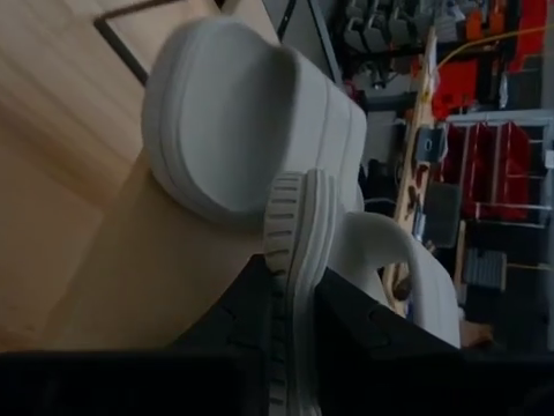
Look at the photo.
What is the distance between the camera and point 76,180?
about 30 centimetres
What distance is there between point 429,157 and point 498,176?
about 269 centimetres
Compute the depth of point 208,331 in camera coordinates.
about 6 centimetres
